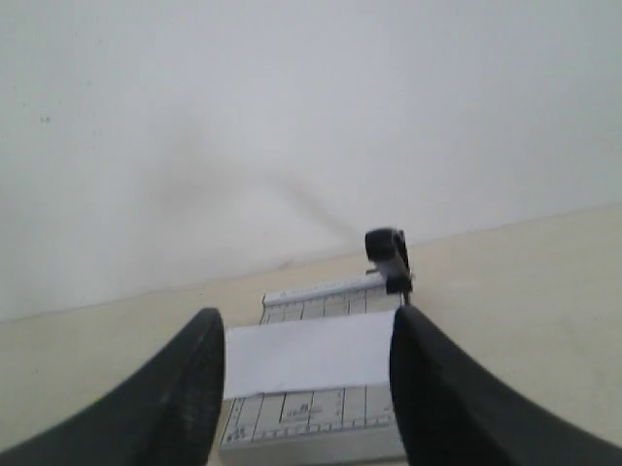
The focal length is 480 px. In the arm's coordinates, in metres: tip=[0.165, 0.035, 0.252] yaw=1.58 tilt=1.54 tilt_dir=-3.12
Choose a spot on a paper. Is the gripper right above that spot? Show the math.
Paper: at (306, 357)
Where the gripper would land: below the picture
Offset right in the picture ≈ -0.071 m
Offset up in the picture ≈ 0.310 m
Picture right, in the arm's axes = (cos(yaw), sin(yaw)) = (cos(1.58), sin(1.58)) = (-0.009, 1.000)
Picture up, in the arm's axes = (-sin(yaw), cos(yaw)) = (-1.000, -0.009)
Move = offset right × picture right + offset up × picture up = -0.071 × (-0.009, 1.000) + 0.310 × (-1.000, -0.009) = (-0.309, -0.074) m
New position = tip + move = (0.165, 0.035) + (-0.309, -0.074) = (-0.144, -0.039) m
Distance to move = √((-0.309)² + (-0.074)²) = 0.318 m
Lined up (within 0.02 m)? 0.318 ≥ 0.02, so no
